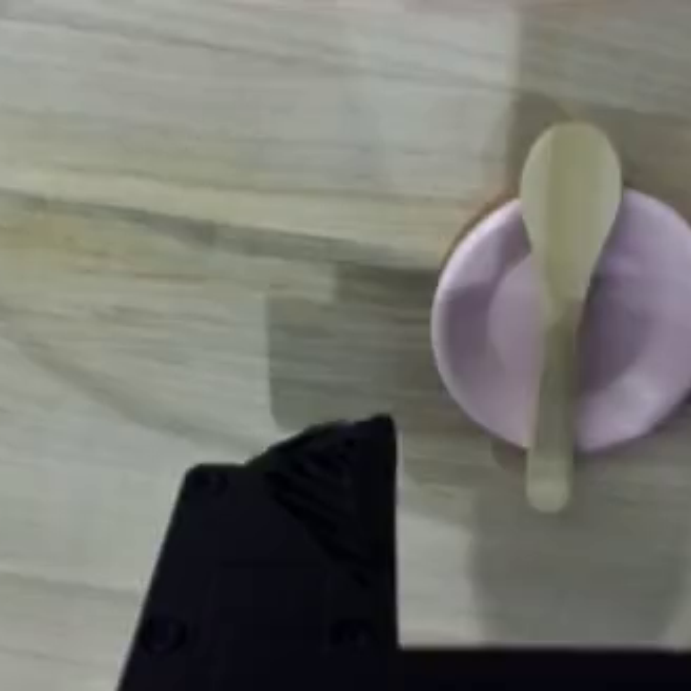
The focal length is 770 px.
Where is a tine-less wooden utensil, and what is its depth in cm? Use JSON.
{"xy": [569, 175], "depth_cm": 19.2}
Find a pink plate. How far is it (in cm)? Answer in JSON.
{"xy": [649, 323], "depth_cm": 21.4}
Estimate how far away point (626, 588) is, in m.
0.26
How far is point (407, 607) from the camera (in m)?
0.27
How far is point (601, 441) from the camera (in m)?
0.23
